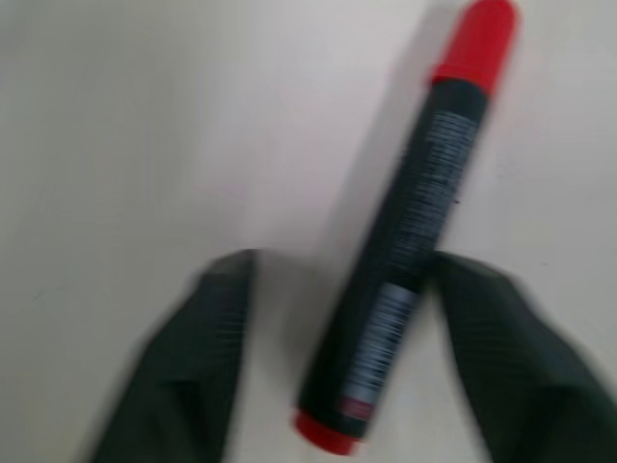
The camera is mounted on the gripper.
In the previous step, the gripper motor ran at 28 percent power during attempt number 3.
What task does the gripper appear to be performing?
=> Grasping or releasing a marker pen
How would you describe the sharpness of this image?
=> The image is rather blurry, and the printed text cannot be read clearly.
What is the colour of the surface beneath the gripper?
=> Light grey or off-white
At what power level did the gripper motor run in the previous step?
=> 28 percent
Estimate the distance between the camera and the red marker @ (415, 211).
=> About 90 mm
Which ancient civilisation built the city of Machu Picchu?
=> Machu Picchu was built by the Inca civilisation.
